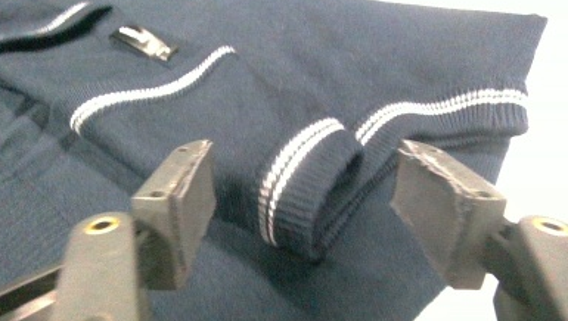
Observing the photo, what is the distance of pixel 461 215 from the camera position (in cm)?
7.5

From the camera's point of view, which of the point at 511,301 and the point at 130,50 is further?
the point at 130,50

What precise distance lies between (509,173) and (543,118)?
0.168 ft

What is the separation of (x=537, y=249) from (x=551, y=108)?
171mm

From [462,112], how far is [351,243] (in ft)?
0.31

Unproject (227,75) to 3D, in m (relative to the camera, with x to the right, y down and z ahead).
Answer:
(-0.035, -0.052, 0.195)

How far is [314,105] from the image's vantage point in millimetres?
184

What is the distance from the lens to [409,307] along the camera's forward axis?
12.4 cm

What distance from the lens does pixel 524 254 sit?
2.56 inches

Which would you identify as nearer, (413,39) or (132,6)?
(413,39)

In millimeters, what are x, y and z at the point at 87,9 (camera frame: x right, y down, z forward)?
(-164, -126, 260)

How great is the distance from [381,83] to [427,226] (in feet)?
0.41

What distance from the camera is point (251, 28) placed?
0.800 feet

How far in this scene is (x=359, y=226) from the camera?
144 millimetres

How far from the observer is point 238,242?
137 mm

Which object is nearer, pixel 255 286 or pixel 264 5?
pixel 255 286

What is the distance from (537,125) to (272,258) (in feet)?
0.55

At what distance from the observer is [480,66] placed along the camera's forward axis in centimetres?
18.2

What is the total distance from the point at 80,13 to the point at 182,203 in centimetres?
26.4

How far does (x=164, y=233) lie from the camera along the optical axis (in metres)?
0.07

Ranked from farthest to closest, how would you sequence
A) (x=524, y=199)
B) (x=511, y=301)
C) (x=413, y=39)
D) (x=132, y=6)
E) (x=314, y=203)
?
(x=132, y=6), (x=413, y=39), (x=524, y=199), (x=314, y=203), (x=511, y=301)

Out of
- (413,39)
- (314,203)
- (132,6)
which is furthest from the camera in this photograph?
(132,6)

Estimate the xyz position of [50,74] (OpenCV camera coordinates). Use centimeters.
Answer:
(-15.7, -5.8, 20.9)
